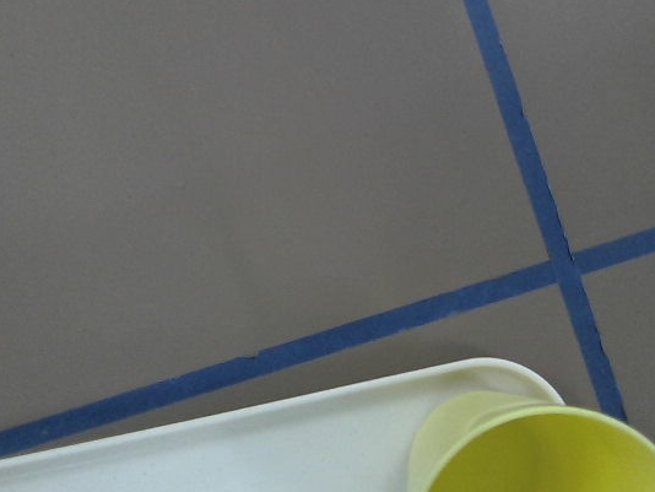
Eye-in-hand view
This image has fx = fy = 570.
How far away from the viewer does the spot at pixel (512, 107) sit? Use mm. approx. 223 mm
What distance is the spot at pixel (304, 285) from the camera at? Use mm. approx. 221 mm
Compute the depth of the spot at pixel (377, 6) in camera coordinates. Use mm. approx. 227 mm
How far is the spot at pixel (210, 411) from where the picture was taken? Use mm. approx. 219 mm
Where along the depth axis is the spot at pixel (530, 87), counting from the camera? Use mm. approx. 223 mm
How far does the camera sit from the spot at pixel (610, 357)? Use mm. approx. 216 mm
Checking: how far is the spot at pixel (633, 217) from my camera right now? Use mm. approx. 219 mm
